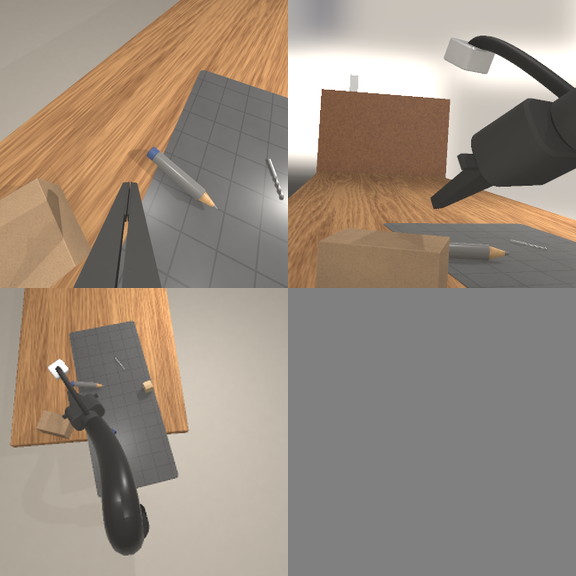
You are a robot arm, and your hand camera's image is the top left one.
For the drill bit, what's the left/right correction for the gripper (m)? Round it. right 0.21 metres
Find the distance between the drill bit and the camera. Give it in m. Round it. 0.21 metres
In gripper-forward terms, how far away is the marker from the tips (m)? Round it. 0.04 metres
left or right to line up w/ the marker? right
